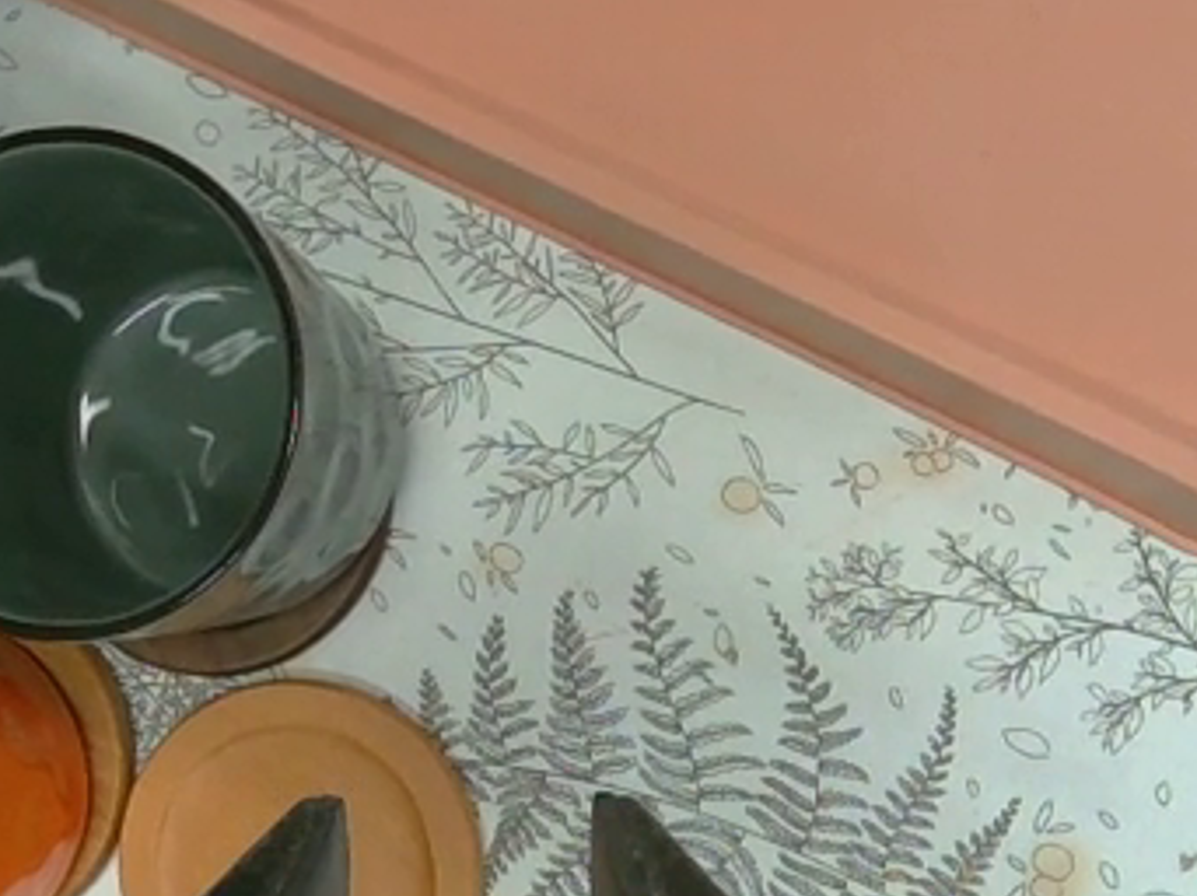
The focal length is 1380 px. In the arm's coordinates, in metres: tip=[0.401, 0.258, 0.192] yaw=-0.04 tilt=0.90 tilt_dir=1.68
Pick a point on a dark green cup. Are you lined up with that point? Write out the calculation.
Dark green cup: pixel (117, 425)
Spot straight below the gripper: (622, 744)
Gap right in the image ≈ -0.118 m
Gap up in the image ≈ 0.075 m
Image right, in the arm's axes = (cos(yaw), sin(yaw)) = (cos(-0.04), sin(-0.04)) = (0.999, -0.040)
Image up, in the arm's axes = (-sin(yaw), cos(yaw)) = (0.040, 0.999)
Move = gap right × image right + gap up × image up = -0.118 × (0.999, -0.040) + 0.075 × (0.040, 0.999) = (-0.115, 0.080) m
Target = tip + move = (0.401, 0.258) + (-0.115, 0.080) = (0.286, 0.338) m
Length of the move = √((-0.115)² + 0.080²) = 0.140 m
Lined up (within 0.02 m)? 0.140 ≥ 0.02, so no
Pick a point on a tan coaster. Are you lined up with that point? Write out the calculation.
Tan coaster: pixel (264, 747)
Spot straight below the gripper: (622, 744)
Gap right in the image ≈ -0.085 m
Gap up in the image ≈ 0.000 m
Image right, in the arm's axes = (cos(yaw), sin(yaw)) = (cos(-0.04), sin(-0.04)) = (0.999, -0.040)
Image up, in the arm's axes = (-sin(yaw), cos(yaw)) = (0.040, 0.999)
Move = gap right × image right + gap up × image up = -0.085 × (0.999, -0.040) + 0.000 × (0.040, 0.999) = (-0.085, 0.003) m
Target = tip + move = (0.401, 0.258) + (-0.085, 0.003) = (0.316, 0.261) m
Length of the move = √((-0.085)² + 0.003²) = 0.085 m
Lined up (within 0.02 m)? 0.085 ≥ 0.02, so no
